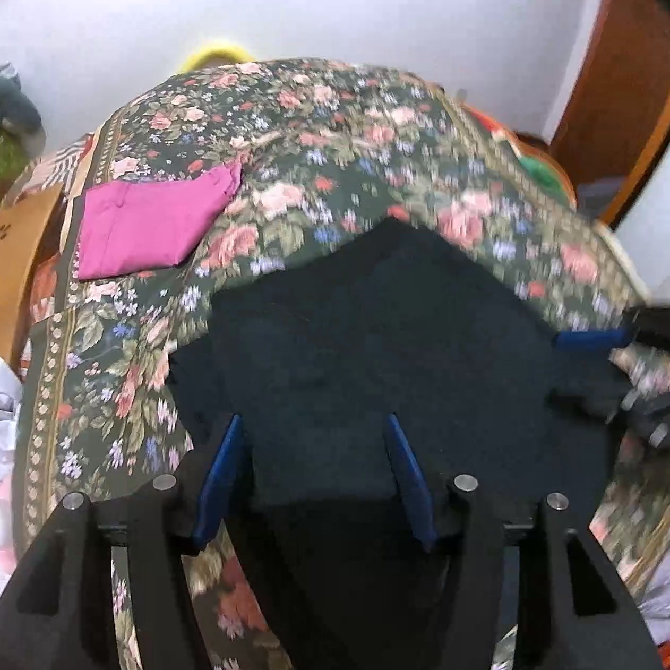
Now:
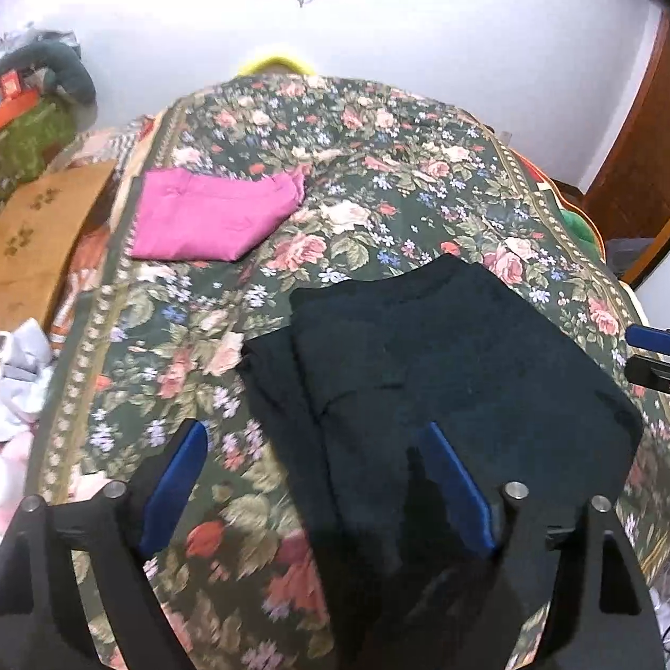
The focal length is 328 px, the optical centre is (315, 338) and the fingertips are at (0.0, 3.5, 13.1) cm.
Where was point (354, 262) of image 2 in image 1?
[287, 247]
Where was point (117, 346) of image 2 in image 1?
[73, 372]
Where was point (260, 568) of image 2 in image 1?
[210, 586]
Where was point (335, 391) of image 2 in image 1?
[250, 395]
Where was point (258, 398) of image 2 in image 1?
[186, 410]
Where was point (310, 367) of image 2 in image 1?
[225, 373]
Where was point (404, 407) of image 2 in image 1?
[338, 399]
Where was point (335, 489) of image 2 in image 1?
[268, 496]
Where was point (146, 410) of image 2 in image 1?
[106, 432]
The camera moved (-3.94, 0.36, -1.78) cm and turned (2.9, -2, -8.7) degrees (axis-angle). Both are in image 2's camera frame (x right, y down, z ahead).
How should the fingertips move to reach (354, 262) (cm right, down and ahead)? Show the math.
Same point in image 1: (287, 247)
Lens distortion: small
With the camera's turn undone = (287, 247) rotated by (-2.9, 2, 8.7) degrees = (311, 262)
Disparity in x = 311 - 354 = -43 px
Pixels from centre = 311 - 315 = -4 px
Depth = (focal length * move right - pixels from centre * move ahead) / disparity = (328 * (-3.94) - (-4) * (-1.78)) / (-43) = (-1292.32 - 7.12) / (-43) = -1299.44 / (-43) = 30.2 cm
Right of the camera ≈ 3.7 cm
Down from the camera ≈ -7.2 cm
From the fingertips = (right, down, depth) - fingertips = (3.7, -7.2, 30.2) - (0.0, 3.5, 13.1) = (3.7, -10.7, 17.1) cm
If I closed now, would that point be between the fingertips? no
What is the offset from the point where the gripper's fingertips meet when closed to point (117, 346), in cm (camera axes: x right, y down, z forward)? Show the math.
Same point in image 1: (73, 372)
Lens distortion: too large to triangulate
Depth ≈ 30.0 cm
Right of the camera ≈ -20.9 cm
Down from the camera ≈ 0.9 cm
From the fingertips = (right, down, depth) - fingertips = (-20.9, 0.9, 30.0) - (0.0, 3.5, 13.1) = (-20.9, -2.6, 16.9) cm
If I closed now, would that point be between the fingertips? no
